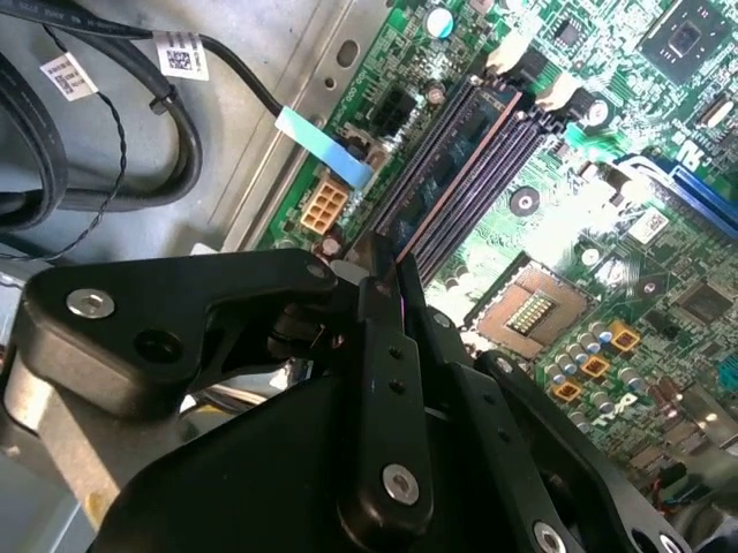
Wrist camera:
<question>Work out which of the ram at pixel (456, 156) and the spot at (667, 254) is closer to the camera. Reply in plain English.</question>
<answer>I'd say the ram at pixel (456, 156).</answer>
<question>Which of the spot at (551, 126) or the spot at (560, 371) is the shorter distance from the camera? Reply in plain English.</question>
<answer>Closer: the spot at (551, 126)</answer>
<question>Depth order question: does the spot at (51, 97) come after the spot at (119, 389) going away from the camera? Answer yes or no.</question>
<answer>yes</answer>
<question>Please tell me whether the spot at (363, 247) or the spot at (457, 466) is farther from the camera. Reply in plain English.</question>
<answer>The spot at (363, 247) is the more distant one.</answer>
